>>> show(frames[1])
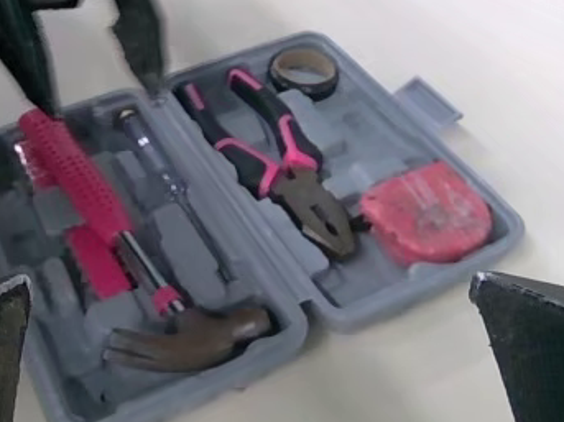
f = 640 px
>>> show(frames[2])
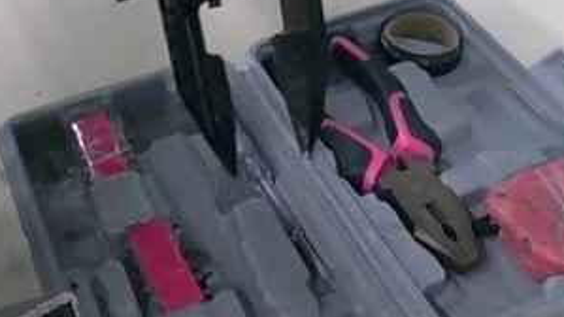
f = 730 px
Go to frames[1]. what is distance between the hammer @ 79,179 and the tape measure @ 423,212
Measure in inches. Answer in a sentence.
My estimate is 7in.
